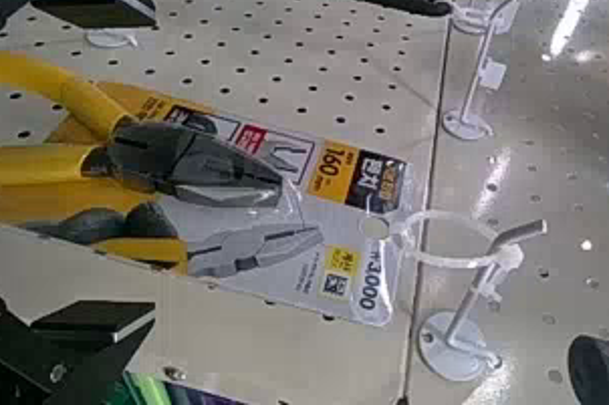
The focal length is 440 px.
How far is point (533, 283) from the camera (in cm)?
23.8
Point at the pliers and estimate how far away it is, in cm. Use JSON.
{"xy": [236, 250], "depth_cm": 13.9}
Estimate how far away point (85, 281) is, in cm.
20.0
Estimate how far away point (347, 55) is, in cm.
37.7
